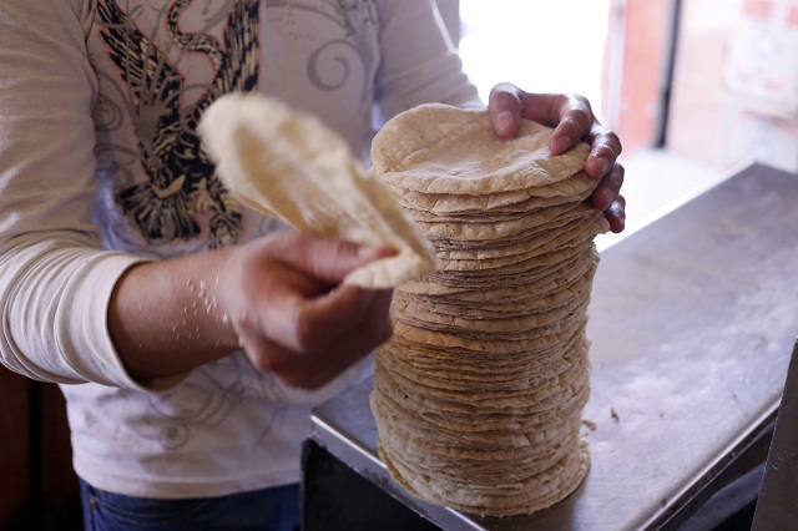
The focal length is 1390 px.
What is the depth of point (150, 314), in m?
0.819
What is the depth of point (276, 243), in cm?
74.7
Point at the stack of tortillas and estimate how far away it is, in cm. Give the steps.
Location: (486, 314)
Edges: (486, 112), (490, 512)
Size in pixels = sqrt((490 - 486)^2 + (512 - 112)^2) = 400 px
Real size: about 26.2 cm
Depth = focal length * real size / size in pixels = 1390 * 26.2 / 400 = 91.0 cm
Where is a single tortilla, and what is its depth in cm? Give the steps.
Location: (311, 183)
Edges: (211, 106), (428, 271)
Size in pixels = sqrt((428 - 211)^2 + (271 - 106)^2) = 273 px
Real size: about 13.9 cm
Depth = focal length * real size / size in pixels = 1390 * 13.9 / 273 = 70.8 cm
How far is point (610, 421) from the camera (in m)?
1.043
